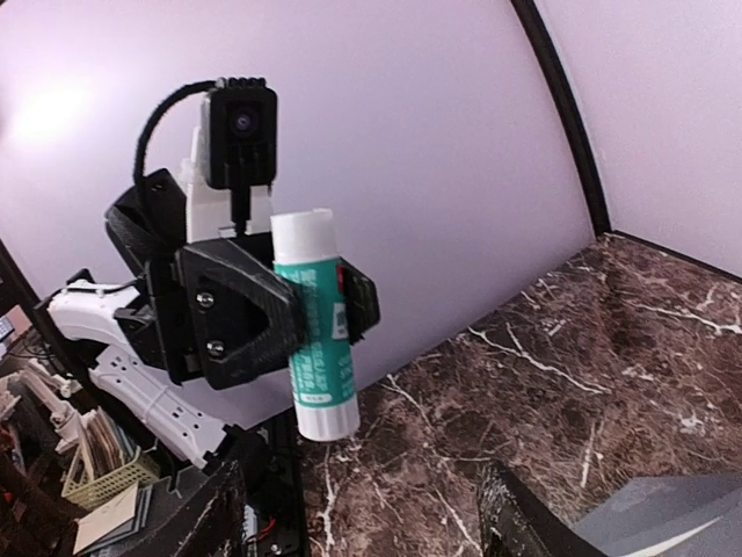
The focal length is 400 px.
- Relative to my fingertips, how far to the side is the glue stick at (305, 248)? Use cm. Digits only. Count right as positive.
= -1.8
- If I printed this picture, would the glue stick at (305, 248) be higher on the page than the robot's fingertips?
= yes
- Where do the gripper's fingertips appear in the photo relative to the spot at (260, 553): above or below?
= above
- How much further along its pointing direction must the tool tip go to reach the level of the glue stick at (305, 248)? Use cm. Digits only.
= 5.7
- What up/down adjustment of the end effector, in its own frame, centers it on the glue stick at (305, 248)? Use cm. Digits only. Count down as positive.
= -4.1
